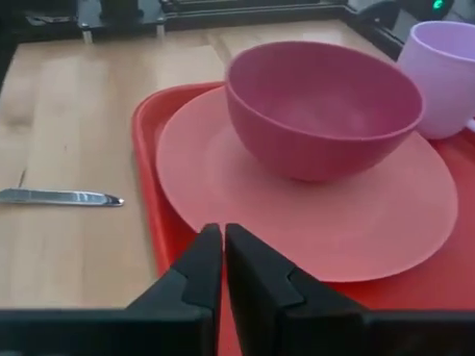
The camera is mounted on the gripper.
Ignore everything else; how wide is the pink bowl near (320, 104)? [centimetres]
14.0 cm, roughly.

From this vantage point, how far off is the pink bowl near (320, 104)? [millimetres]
315 mm or so.

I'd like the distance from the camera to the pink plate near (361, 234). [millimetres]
The pink plate near (361, 234) sits about 257 mm away.

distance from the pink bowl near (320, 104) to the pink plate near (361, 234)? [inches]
Close to 5.0 in.

